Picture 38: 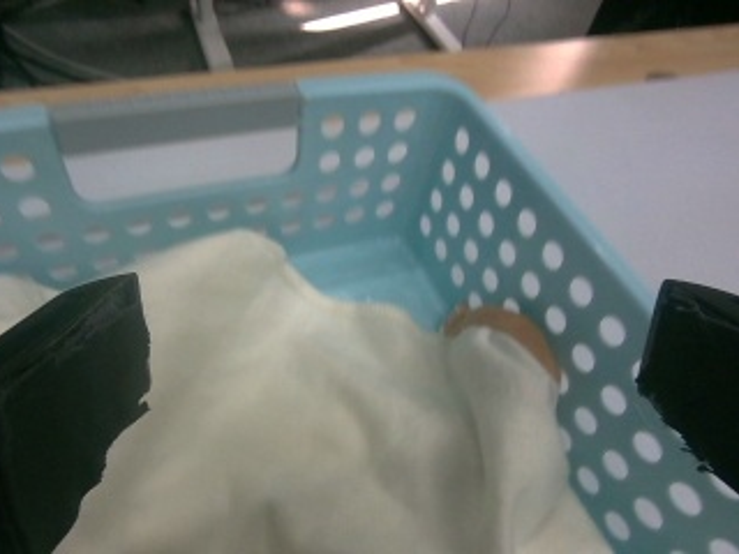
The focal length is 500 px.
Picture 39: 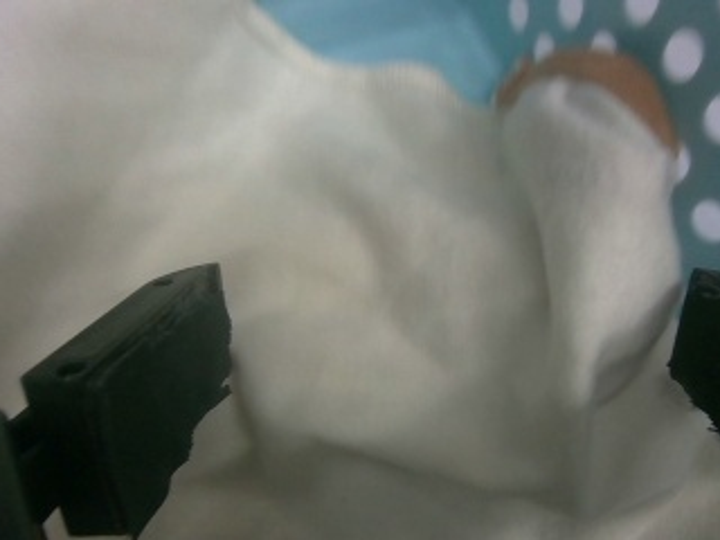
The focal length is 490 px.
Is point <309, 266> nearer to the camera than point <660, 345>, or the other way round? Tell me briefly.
Point <660, 345>, I think.
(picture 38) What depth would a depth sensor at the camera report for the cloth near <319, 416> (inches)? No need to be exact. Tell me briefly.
I'd say 7 in.
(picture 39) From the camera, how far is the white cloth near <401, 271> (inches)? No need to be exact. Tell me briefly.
Estimated at 4 in.
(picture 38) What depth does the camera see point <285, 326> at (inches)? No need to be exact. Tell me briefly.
About 8 in from the camera.
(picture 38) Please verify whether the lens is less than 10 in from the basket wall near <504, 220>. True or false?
true
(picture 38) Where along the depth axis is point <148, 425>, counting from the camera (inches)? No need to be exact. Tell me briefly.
Close to 6 in.
